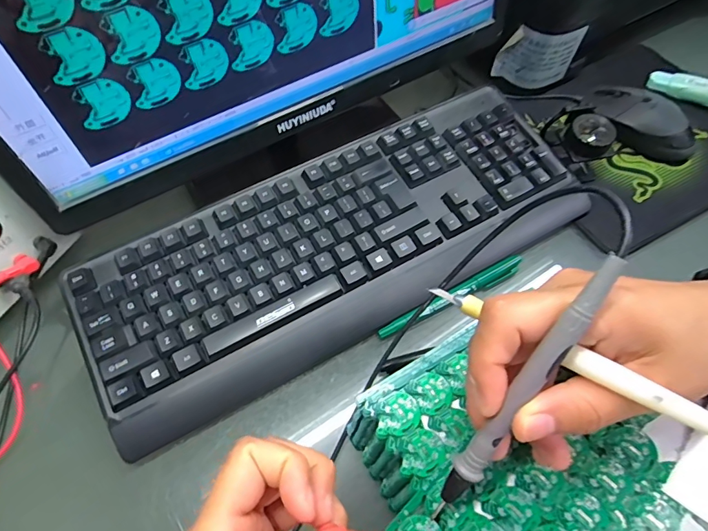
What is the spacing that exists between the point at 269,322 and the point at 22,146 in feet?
0.666

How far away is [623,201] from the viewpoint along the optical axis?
42.1 centimetres

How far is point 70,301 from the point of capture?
330 millimetres

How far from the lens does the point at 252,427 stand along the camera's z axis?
32.2 cm

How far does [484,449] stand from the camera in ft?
0.629

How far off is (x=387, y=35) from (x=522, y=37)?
0.521ft

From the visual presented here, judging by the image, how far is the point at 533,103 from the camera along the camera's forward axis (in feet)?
1.622

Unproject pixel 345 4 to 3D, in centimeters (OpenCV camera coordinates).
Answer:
(-0.7, -19.9, 33.6)

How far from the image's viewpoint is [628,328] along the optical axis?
0.177m

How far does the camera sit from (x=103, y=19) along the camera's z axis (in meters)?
0.257

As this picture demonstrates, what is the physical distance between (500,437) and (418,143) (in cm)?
28.9

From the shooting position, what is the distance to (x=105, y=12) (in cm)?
25.6

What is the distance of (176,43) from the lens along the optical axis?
0.288 m

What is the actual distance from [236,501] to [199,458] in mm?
164

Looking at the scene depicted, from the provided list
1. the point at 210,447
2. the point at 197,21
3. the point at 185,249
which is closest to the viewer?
the point at 197,21

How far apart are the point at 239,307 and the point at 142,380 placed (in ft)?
0.279

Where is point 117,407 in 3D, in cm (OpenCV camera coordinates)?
(-16.6, 10.0, 30.0)

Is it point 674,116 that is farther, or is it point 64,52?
point 674,116

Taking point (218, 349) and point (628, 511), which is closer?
point (628, 511)

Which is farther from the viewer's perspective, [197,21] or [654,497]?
[197,21]

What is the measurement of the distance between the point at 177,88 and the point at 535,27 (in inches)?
13.38

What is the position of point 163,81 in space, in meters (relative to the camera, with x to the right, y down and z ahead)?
(-0.133, -0.128, 0.299)

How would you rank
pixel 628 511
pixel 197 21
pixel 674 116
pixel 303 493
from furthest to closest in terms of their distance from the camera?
pixel 674 116 → pixel 197 21 → pixel 628 511 → pixel 303 493
